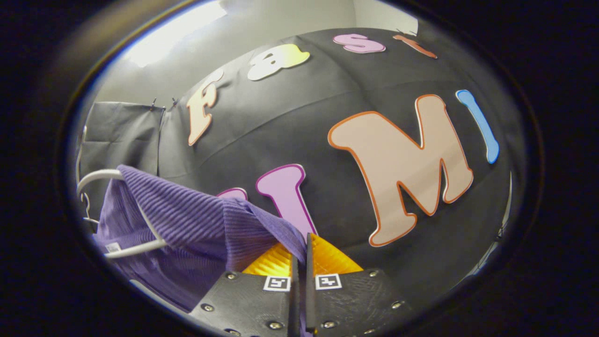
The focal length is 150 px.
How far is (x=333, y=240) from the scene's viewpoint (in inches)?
11.13

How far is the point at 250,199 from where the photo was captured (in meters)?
0.354

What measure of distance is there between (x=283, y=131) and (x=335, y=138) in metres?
0.128

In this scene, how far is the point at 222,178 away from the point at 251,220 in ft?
1.030

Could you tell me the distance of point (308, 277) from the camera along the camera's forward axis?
72 millimetres

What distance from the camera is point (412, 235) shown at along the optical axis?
0.762ft

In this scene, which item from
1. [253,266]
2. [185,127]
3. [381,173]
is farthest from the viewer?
[185,127]

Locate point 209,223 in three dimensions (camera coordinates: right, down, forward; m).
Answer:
(-0.082, 0.052, 0.109)

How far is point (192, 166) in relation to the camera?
0.438 m

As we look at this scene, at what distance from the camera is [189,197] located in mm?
108

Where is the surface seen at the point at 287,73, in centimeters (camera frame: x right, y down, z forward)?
(-4.3, -34.1, 36.2)

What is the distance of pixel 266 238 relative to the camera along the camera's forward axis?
13.1cm

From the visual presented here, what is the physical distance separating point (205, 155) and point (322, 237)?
438 mm

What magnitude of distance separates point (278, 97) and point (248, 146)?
16.9 cm

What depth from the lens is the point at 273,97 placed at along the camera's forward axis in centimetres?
35.7

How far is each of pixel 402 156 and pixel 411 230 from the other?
0.181 metres

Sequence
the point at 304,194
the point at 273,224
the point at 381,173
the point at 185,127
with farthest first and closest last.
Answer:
1. the point at 185,127
2. the point at 304,194
3. the point at 381,173
4. the point at 273,224

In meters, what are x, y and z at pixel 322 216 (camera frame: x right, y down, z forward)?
(0.043, 0.104, 0.292)

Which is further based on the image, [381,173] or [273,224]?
[381,173]

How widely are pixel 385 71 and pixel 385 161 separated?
313 millimetres

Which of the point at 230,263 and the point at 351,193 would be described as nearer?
the point at 230,263

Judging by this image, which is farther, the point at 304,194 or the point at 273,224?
the point at 304,194

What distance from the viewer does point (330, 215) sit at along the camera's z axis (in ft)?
0.945
